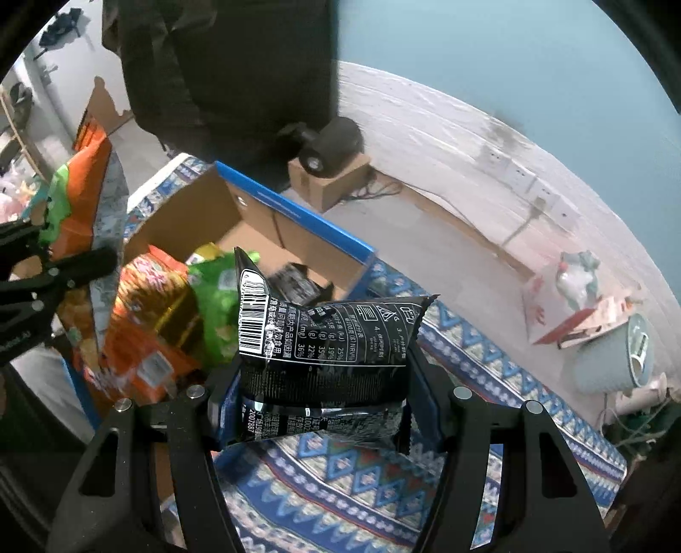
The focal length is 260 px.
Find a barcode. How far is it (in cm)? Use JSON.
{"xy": [254, 290], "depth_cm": 8.9}
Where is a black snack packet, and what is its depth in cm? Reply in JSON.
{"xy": [327, 367], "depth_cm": 8.8}
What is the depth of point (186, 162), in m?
0.443
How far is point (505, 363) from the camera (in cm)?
25.1
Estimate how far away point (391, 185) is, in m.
0.899
